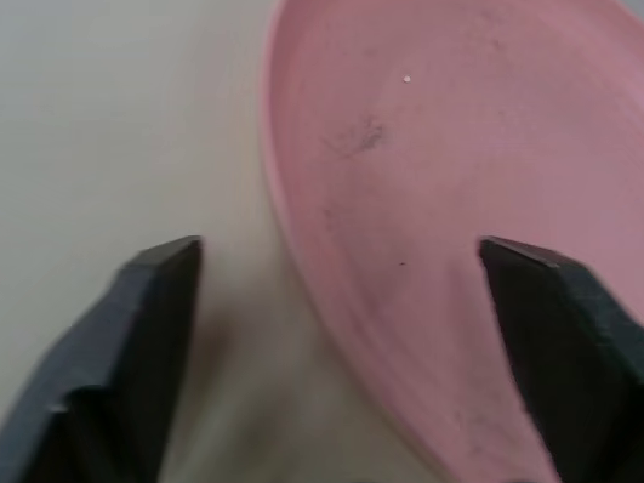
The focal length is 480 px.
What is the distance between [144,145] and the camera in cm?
11.8

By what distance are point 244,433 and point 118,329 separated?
0.151 ft

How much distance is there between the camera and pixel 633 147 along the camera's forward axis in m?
0.205

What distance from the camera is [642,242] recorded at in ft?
0.610

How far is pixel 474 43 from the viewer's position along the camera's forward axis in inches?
7.37

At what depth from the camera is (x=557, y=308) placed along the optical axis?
7.9cm

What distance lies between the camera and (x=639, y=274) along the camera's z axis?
17.8 cm

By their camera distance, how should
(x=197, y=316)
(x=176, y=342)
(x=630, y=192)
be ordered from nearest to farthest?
1. (x=176, y=342)
2. (x=197, y=316)
3. (x=630, y=192)

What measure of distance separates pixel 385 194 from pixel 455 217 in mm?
24

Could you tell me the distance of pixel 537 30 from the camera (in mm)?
207

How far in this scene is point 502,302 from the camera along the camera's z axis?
99mm

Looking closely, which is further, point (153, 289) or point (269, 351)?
point (269, 351)

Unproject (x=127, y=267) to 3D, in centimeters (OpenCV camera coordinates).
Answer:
(-3.2, 0.4, 7.8)

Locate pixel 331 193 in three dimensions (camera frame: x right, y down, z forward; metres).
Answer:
(0.003, -0.013, 0.133)

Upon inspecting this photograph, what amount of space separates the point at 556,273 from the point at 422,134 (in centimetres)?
8.7

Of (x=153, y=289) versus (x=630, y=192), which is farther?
(x=630, y=192)

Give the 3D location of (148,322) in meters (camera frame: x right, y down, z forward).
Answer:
(-0.026, 0.012, 0.072)

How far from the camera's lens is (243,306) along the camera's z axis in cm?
11.1

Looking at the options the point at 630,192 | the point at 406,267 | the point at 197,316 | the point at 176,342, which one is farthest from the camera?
the point at 630,192

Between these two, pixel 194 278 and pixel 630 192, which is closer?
pixel 194 278
